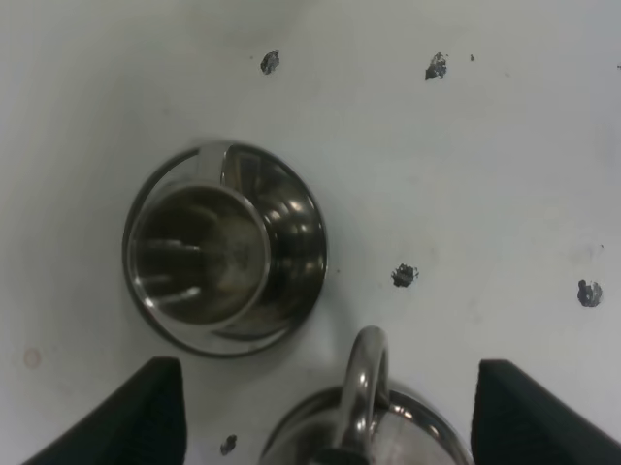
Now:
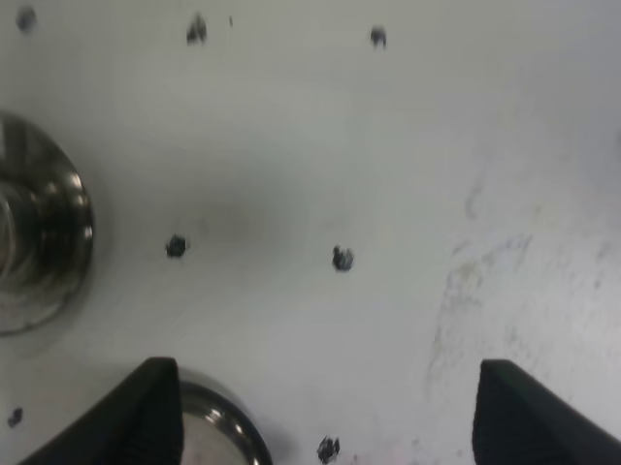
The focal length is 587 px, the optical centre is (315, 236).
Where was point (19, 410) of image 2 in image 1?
[233, 437]
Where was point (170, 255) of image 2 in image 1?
[396, 283]
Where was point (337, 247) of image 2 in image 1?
[582, 281]
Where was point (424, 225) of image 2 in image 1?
out of view
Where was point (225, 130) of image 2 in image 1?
[461, 159]
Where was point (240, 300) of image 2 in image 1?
[470, 334]
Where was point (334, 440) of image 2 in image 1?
out of view
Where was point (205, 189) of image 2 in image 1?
[437, 218]
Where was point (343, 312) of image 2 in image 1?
[586, 351]
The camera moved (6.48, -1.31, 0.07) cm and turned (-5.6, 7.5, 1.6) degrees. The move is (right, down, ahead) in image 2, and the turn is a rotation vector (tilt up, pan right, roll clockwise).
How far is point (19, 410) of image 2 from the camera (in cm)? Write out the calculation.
In image 1: (233, 437)
Lens distortion: small
Without the rotation = (233, 437) rotated by (5.6, -7.5, -1.6) degrees = (161, 382)
Parallax in x = 161 − 19 = 142 px
Pixels from centre = 161 − 315 = -154 px
Depth = (focal length × move right − pixels from centre × move ahead) / parallax = (587 × 6.48 − (-154) × 0.07) / 142 = (3803.76 − (-10.78)) / 142 = 3814.54 / 142 = 26.9 cm
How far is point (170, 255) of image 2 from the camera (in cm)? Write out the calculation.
In image 1: (396, 283)
Lens distortion: small
Without the rotation = (396, 283) rotated by (5.6, -7.5, -1.6) degrees = (319, 224)
Parallax in x = 319 − 170 = 149 px
Pixels from centre = 319 − 315 = 4 px
Depth = (focal length × move right − pixels from centre × move ahead) / parallax = (587 × 6.48 − 4 × 0.07) / 149 = (3803.76 − 0.28) / 149 = 3803.48 / 149 = 25.5 cm
